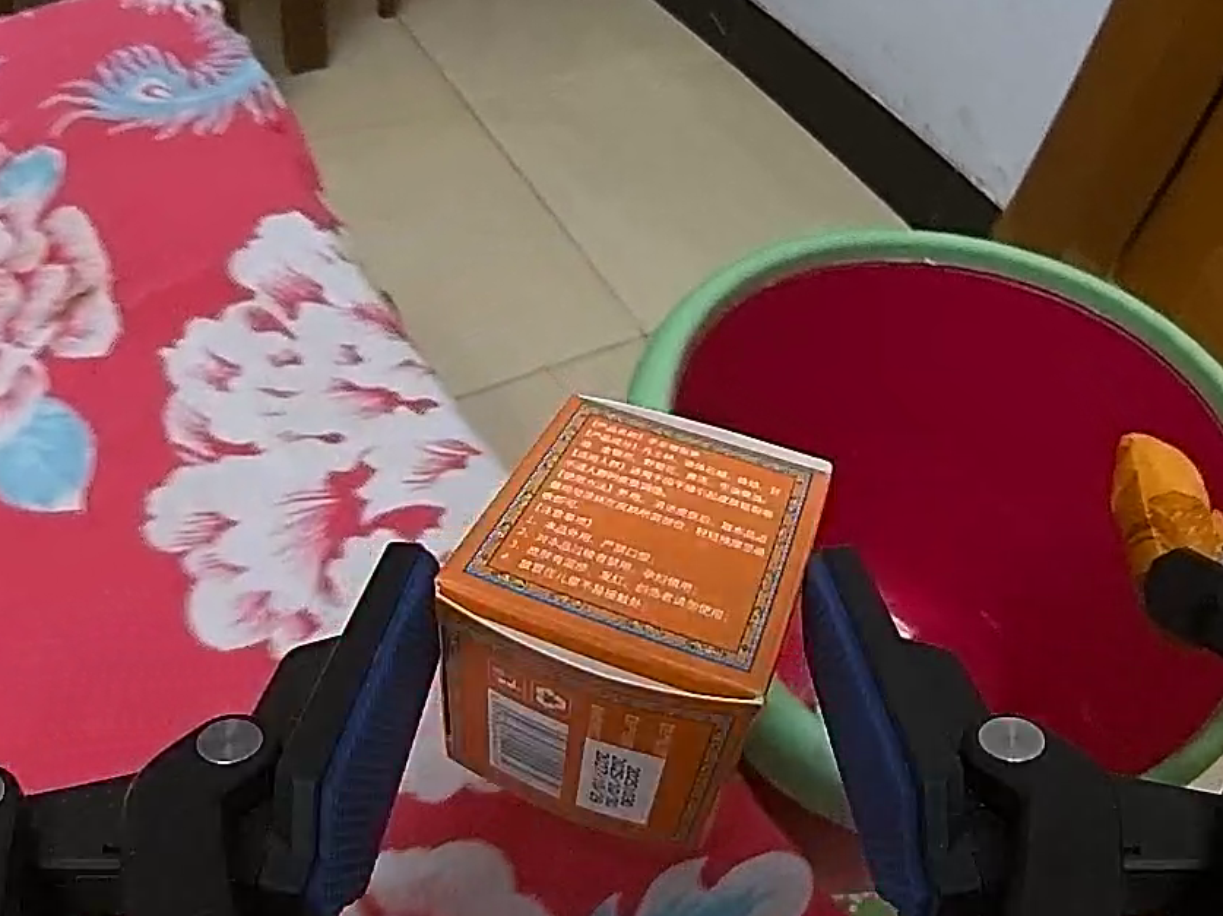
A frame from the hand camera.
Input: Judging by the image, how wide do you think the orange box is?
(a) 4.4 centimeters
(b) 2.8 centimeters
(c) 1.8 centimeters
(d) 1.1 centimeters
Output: a
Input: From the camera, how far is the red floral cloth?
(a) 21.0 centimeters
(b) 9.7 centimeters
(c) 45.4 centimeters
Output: a
